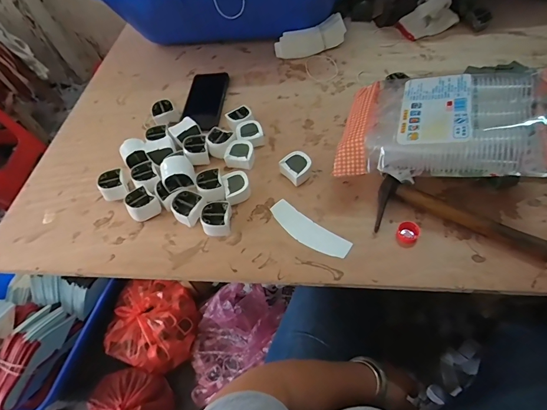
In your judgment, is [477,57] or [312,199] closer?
[312,199]

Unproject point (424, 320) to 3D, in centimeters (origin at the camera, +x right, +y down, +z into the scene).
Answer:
(47.2, 36.1, 107.2)

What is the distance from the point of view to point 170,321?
108.2 cm

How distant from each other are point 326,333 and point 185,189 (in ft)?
1.108

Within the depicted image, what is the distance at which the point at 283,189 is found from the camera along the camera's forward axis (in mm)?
585

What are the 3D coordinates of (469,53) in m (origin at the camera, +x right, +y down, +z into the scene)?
(0.407, -0.314, 0.705)

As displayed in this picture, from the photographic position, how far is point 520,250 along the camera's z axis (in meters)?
0.455

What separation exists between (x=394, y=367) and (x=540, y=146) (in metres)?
0.855

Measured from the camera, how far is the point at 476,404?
500mm

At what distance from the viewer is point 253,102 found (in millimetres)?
719

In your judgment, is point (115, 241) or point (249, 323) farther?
point (249, 323)

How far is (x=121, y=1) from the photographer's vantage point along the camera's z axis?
29.79 inches

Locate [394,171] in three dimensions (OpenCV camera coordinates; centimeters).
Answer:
(18.4, -5.2, 52.5)

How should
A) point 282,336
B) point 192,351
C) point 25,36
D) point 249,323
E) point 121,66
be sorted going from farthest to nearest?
point 25,36 > point 192,351 > point 249,323 > point 121,66 > point 282,336

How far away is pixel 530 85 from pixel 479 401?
46.3cm

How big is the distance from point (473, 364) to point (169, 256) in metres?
0.948

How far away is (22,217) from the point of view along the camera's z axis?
2.069ft

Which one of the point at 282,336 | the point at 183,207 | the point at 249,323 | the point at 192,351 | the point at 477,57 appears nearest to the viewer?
the point at 183,207

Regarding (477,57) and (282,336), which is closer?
(282,336)

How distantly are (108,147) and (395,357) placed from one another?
0.988 meters

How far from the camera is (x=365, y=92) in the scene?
0.593 metres

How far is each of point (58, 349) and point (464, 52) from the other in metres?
1.312

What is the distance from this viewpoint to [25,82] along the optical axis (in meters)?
1.793
